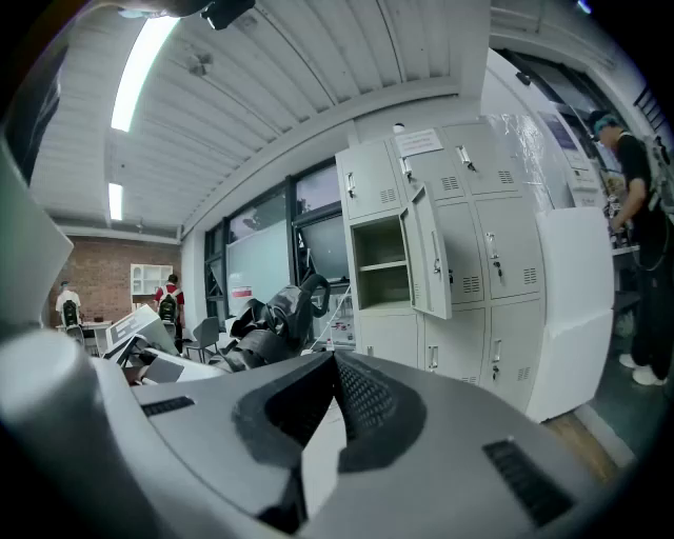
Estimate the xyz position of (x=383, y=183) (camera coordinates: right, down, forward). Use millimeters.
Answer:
(224, -418, 700)

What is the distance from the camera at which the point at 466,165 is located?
1.722ft

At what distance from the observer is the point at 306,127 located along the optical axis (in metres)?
1.39

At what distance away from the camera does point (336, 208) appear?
1483mm

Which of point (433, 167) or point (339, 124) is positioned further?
point (339, 124)

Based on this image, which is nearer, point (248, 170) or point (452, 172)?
point (452, 172)

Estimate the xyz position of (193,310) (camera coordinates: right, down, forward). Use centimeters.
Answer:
(-278.2, 77.4, 240.2)

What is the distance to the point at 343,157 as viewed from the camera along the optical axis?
0.80m

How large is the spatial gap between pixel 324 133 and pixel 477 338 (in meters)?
2.01

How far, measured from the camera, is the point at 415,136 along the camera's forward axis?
0.62 m

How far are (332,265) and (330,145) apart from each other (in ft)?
4.39

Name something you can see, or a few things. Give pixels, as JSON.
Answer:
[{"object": "person", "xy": [636, 210]}, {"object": "umbrella", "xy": [268, 322]}]

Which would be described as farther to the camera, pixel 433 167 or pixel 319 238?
pixel 319 238

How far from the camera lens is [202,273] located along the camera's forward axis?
8.682 feet

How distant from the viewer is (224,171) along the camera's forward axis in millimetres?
1792

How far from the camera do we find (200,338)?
1.49m

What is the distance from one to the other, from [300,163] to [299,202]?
1.606ft

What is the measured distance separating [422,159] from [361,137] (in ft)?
3.07
